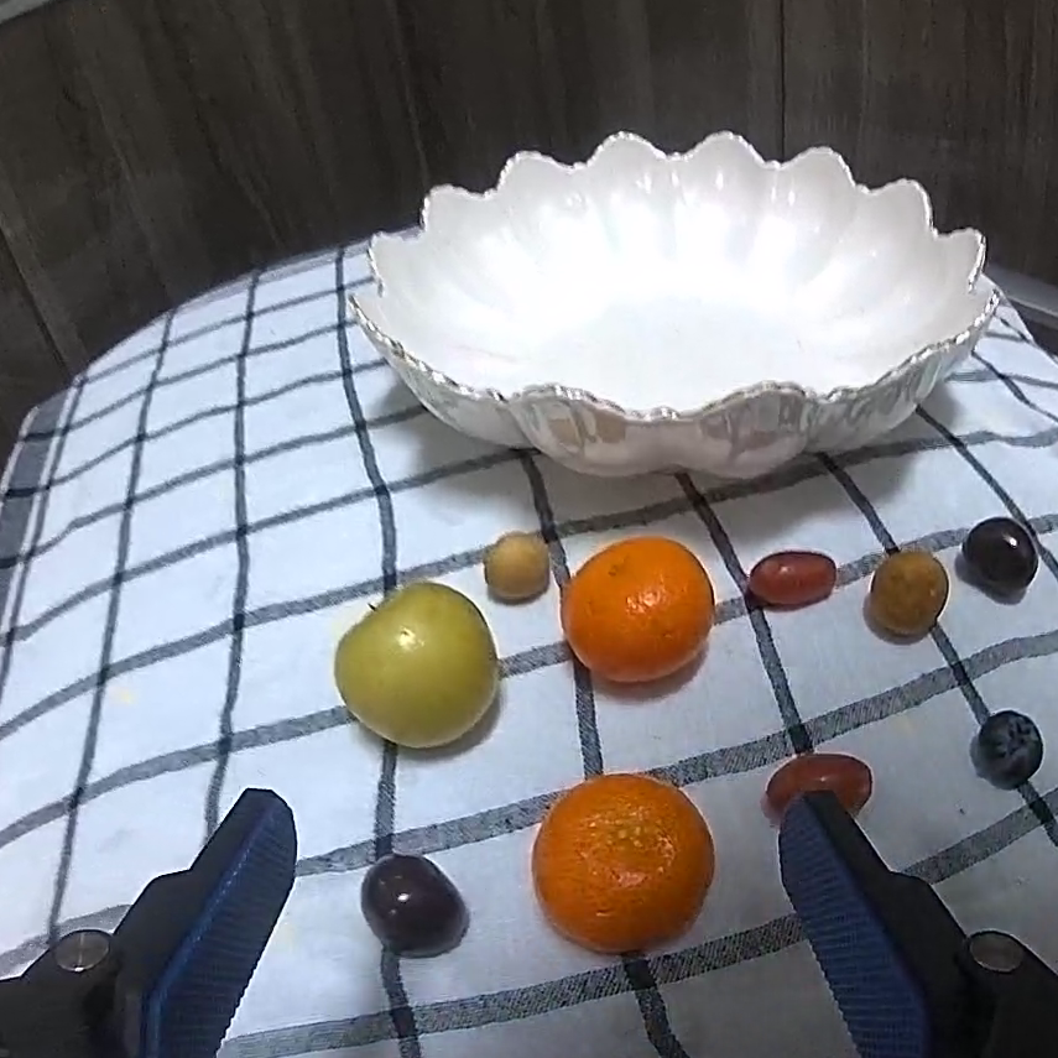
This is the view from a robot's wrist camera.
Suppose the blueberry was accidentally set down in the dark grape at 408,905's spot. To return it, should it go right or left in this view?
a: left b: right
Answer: b
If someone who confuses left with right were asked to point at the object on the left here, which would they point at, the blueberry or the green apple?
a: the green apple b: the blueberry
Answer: b
